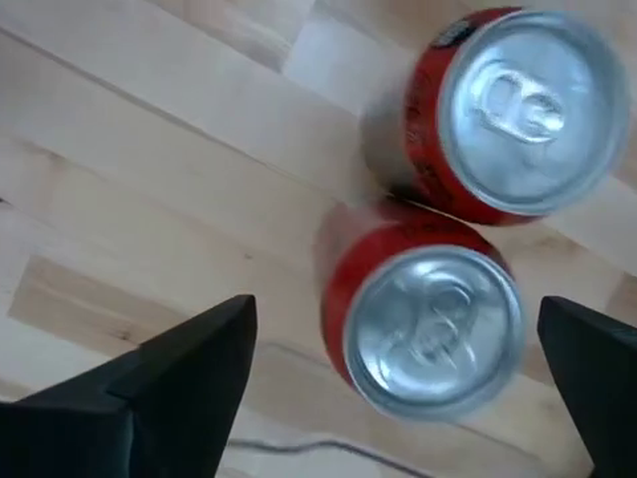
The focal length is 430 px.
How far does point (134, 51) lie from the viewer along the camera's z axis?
0.216 meters

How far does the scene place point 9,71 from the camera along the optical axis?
215 millimetres

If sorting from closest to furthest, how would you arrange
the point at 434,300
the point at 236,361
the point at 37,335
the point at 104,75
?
the point at 236,361 < the point at 434,300 < the point at 104,75 < the point at 37,335

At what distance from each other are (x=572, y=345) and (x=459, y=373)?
4.1 centimetres

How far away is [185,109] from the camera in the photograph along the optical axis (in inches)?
8.74

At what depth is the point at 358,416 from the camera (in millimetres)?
258

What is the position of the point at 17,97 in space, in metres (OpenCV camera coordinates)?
(-0.142, -0.067, 0.218)

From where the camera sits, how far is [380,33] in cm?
21.9

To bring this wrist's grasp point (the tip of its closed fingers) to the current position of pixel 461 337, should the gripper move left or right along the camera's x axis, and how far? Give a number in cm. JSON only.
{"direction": "right", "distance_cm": 2.0}

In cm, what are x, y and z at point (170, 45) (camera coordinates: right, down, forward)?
(-7.1, -9.4, 21.6)

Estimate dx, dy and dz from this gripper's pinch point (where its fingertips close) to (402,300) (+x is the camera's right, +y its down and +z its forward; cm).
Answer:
(0.3, -0.2, 1.0)

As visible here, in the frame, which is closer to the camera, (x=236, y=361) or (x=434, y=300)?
(x=236, y=361)

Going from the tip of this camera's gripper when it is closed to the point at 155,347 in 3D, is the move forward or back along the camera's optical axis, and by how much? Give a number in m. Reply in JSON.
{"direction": "back", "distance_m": 0.030}

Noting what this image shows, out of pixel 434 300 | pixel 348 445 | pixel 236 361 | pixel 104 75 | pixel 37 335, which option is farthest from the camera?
pixel 348 445

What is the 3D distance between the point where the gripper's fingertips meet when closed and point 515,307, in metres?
0.038

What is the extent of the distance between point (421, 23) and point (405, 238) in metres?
0.151

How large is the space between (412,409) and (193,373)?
0.074 meters

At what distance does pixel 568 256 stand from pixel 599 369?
0.195 m

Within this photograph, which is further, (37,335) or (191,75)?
(37,335)

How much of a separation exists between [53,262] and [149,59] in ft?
0.375

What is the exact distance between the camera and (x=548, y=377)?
26.0 centimetres

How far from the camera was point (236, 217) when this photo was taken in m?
0.233

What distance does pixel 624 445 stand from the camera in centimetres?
7.1

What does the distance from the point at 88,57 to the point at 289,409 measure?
213mm

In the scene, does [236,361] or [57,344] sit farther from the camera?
[57,344]

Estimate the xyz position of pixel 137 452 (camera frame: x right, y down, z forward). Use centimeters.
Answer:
(-2.5, 3.0, 6.2)

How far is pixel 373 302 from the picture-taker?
0.385 feet
